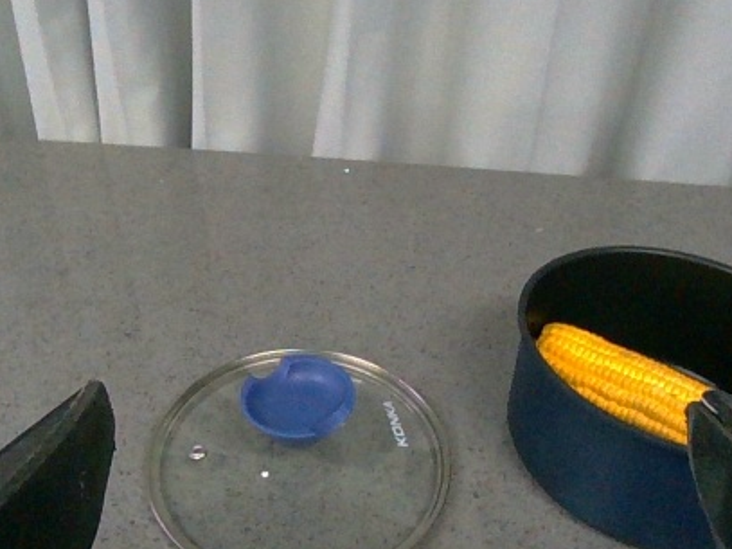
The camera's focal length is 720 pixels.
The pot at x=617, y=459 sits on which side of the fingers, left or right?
right
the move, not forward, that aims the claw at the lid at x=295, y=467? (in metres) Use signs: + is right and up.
-0.026, -0.232
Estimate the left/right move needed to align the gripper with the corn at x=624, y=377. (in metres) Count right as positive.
0.149
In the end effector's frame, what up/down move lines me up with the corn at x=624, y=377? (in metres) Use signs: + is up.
-0.174
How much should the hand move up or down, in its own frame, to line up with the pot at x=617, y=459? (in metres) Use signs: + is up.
-0.180
